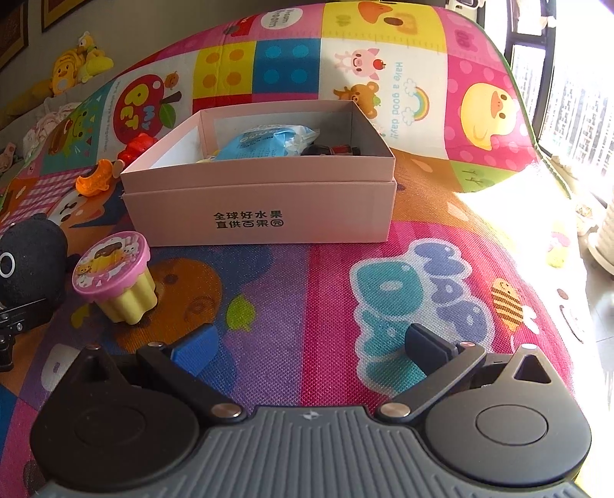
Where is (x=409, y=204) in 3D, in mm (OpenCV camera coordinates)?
(90, -49, 246)

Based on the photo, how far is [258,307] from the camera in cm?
16.8

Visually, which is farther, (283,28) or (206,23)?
(206,23)

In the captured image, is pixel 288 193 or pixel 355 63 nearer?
pixel 288 193

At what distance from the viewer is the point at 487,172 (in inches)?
14.09

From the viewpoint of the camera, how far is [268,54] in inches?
13.59

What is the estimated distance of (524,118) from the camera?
0.351 metres

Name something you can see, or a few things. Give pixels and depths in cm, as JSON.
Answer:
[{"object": "patterned play mat", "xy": [383, 268], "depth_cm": 18.8}]

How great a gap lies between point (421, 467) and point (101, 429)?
6.4 cm

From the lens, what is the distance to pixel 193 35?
37.0 centimetres

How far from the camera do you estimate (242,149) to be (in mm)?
243

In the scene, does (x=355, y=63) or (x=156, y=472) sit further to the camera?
(x=355, y=63)

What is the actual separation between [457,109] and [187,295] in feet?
1.456

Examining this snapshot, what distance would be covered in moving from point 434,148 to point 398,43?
0.580ft

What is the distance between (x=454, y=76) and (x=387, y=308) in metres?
0.400

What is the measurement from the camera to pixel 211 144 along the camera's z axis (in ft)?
1.098

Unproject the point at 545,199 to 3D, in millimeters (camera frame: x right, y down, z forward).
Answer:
(365, -93, 325)

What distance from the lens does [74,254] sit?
207 millimetres
